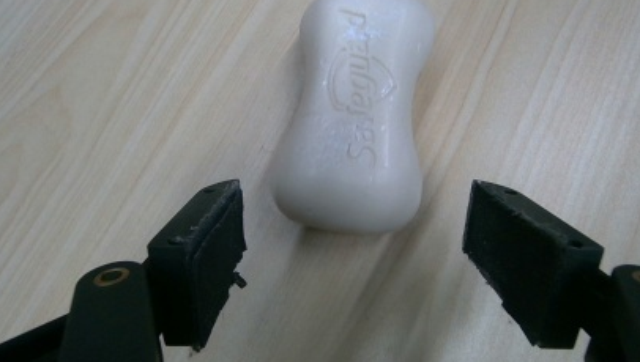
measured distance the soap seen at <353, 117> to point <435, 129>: 0.047 m
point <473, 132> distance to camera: 0.136 m
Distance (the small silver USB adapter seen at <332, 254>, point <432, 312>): Can't see any small silver USB adapter
